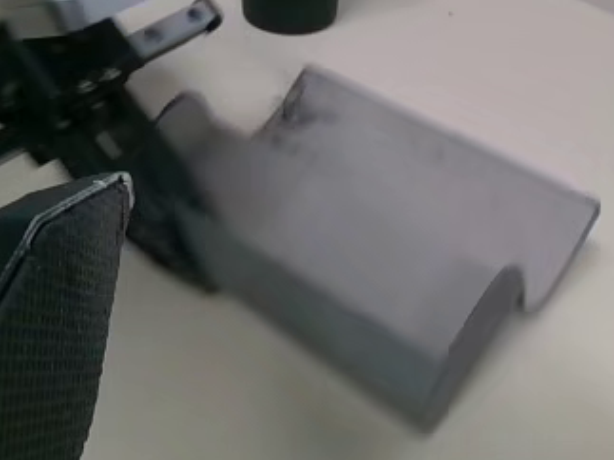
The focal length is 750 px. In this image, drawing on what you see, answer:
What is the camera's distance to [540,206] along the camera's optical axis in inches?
12.40

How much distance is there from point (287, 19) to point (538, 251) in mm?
222

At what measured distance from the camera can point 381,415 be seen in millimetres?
236

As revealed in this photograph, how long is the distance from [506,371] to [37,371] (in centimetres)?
20.5

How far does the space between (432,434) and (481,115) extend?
0.201 metres

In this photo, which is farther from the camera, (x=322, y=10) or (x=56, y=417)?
(x=322, y=10)

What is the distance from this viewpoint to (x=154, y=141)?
0.273m

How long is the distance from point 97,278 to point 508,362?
19.2 cm

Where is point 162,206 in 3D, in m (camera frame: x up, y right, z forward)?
(0.009, -0.051, 0.270)

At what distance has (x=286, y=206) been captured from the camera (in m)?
0.308

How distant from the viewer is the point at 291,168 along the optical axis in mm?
326

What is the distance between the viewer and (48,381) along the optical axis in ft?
0.247

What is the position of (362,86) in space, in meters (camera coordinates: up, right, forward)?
(0.079, 0.030, 0.404)

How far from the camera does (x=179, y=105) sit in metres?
0.323

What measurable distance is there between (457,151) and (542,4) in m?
0.236

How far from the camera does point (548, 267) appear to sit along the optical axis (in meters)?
0.290

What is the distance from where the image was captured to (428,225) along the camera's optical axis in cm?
30.5

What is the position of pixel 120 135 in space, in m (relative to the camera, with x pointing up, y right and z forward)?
(0.034, -0.066, 0.268)

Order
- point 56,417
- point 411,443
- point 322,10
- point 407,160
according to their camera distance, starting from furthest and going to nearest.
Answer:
point 322,10 → point 407,160 → point 411,443 → point 56,417

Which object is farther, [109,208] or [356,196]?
[356,196]

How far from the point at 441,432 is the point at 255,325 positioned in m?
0.070

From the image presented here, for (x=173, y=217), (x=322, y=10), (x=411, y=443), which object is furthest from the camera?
(x=322, y=10)
